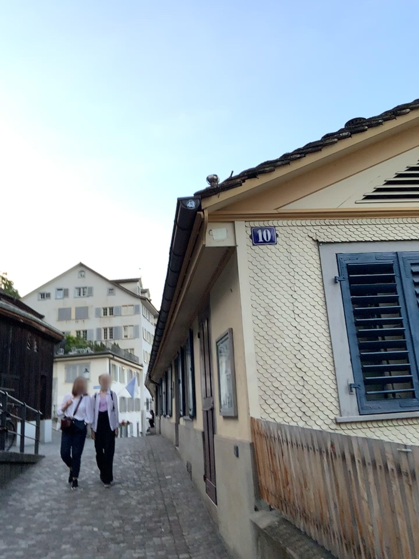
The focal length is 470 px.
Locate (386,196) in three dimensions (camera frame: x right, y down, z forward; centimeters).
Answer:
(152, -66, 399)

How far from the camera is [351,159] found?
4121 mm

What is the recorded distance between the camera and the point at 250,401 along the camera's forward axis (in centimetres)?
343

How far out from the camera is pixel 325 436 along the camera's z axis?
82.9 inches

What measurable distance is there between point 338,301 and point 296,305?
335 mm

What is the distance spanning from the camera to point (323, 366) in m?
3.57

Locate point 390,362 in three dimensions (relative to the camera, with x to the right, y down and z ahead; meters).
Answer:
(1.46, 0.71, 3.73)

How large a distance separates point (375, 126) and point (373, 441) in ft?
9.89

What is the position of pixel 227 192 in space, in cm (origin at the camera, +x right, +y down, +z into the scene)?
(15, -65, 374)

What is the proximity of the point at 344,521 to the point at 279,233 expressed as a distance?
7.74 feet

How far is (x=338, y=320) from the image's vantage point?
12.0ft

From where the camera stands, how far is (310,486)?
2.35 meters

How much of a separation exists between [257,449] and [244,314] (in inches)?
38.6

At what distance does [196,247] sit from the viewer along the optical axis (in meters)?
4.18

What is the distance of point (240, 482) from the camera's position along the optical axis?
344 centimetres

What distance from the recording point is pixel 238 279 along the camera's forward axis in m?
3.69

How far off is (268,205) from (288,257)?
1.60 ft
